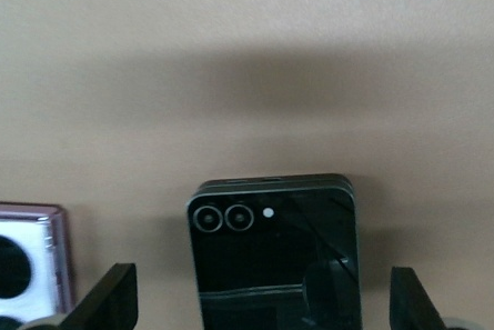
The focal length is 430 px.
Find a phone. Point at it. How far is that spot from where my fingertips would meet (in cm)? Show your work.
Where the fingertips would meet: pixel (265, 275), depth ~ 16.4 cm
Phone: pixel (274, 240), depth ~ 17.9 cm
Forward = object depth - fingertip depth = 17.9 - 16.4 = 1.5 cm
Right of the fingertips ~ 0.3 cm
Down from the fingertips ~ -0.9 cm
Total distance = sqrt(forward**2 + right**2 + down**2) = sqrt(1.5**2 + 0.3**2 + (-0.9)**2) = 1.8 cm
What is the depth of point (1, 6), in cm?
18.0
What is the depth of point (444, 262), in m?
0.19
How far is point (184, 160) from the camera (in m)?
0.19
